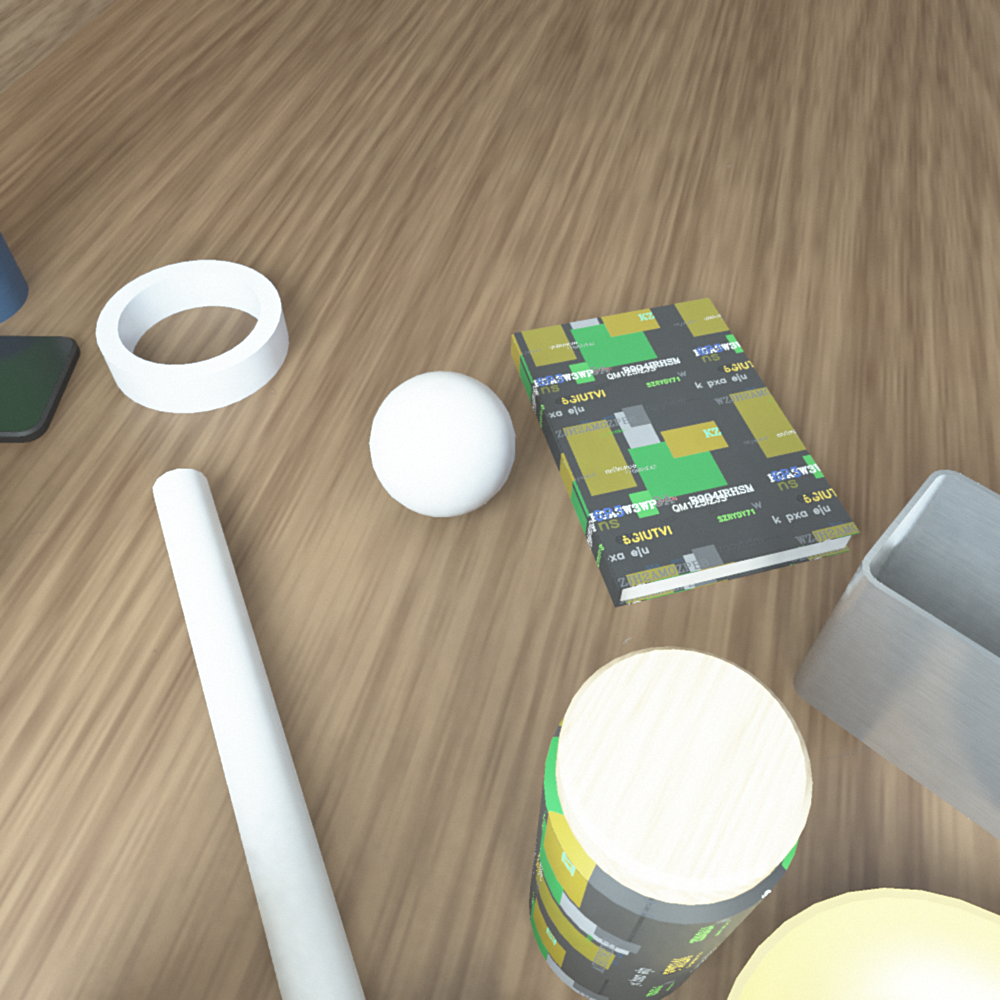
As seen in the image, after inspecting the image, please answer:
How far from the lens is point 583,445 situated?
1.427 ft

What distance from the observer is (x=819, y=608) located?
397 millimetres

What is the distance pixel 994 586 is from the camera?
13.70 inches

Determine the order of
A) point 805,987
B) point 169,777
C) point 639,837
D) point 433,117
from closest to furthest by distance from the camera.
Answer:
1. point 639,837
2. point 805,987
3. point 169,777
4. point 433,117

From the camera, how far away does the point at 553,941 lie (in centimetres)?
27.5

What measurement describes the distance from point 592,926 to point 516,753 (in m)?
0.127

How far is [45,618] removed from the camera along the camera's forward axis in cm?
39.1

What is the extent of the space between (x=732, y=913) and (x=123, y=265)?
505mm

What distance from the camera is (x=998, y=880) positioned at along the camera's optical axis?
326 mm

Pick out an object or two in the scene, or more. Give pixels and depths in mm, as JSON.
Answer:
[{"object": "book", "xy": [675, 451], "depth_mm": 433}]

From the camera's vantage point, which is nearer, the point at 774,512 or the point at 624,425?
the point at 774,512

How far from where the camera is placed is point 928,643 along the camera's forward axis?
11.75 inches

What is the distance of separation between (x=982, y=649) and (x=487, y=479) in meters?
0.201

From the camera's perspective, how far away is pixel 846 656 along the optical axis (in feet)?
1.093

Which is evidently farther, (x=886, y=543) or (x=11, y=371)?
(x=11, y=371)

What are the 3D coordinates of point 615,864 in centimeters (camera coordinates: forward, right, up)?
(19.3, 2.5, -8.0)

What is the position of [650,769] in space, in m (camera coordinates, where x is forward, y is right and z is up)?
(0.202, 0.034, -0.062)

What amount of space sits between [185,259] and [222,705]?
32.0 centimetres
